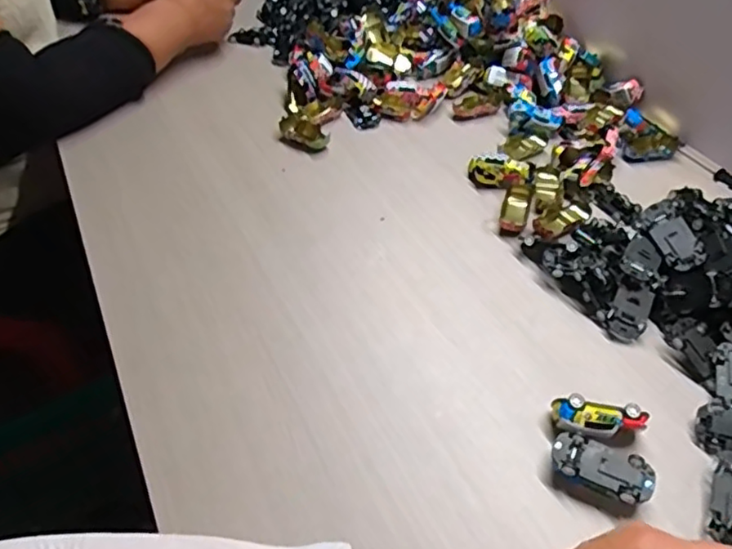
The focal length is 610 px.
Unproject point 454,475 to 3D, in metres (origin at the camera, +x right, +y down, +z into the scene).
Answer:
(0.059, 0.134, 0.399)

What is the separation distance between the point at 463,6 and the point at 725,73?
1.121 ft

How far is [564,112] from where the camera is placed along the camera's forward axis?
0.69 metres

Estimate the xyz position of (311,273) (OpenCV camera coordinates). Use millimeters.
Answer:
(-48, -1, 542)

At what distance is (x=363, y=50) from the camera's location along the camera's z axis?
0.79 meters

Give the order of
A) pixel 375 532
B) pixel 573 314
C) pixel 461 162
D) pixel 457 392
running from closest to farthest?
pixel 375 532 < pixel 457 392 < pixel 573 314 < pixel 461 162

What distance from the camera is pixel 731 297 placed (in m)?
0.46

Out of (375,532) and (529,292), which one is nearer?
(375,532)

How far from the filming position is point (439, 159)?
2.188ft

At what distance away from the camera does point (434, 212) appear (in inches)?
23.72

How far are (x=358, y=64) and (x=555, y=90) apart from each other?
0.820ft

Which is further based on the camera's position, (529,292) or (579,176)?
(579,176)

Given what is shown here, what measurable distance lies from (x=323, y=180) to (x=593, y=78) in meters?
0.36

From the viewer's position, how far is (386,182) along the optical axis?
2.115 feet

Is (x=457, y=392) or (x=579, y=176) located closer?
(x=457, y=392)

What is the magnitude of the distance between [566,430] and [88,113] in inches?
25.64

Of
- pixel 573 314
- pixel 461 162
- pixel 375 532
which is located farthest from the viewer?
pixel 461 162

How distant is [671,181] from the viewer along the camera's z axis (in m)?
0.63

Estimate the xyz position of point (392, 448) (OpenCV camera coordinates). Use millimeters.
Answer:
(18, 119, 413)

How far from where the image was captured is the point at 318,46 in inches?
30.08

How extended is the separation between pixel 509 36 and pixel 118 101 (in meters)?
0.49

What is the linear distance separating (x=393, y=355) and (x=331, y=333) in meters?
0.06

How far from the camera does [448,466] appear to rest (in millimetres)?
404
